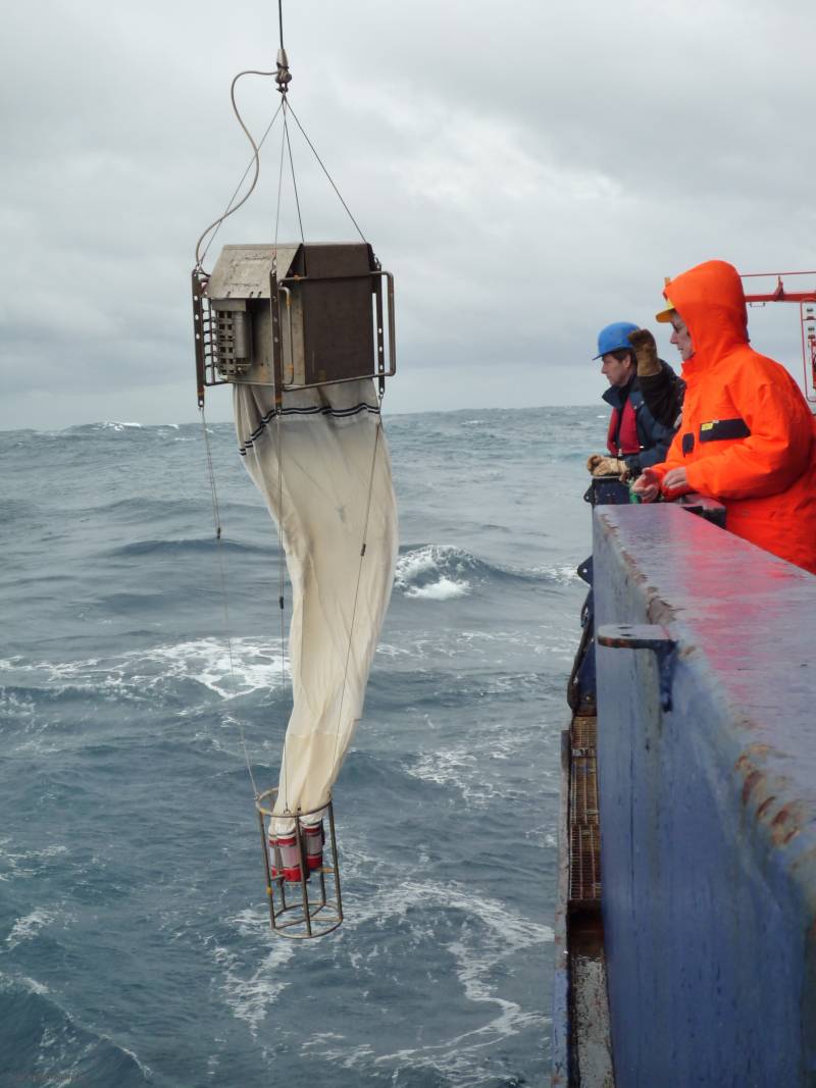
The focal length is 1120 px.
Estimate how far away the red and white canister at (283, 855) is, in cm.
717.6
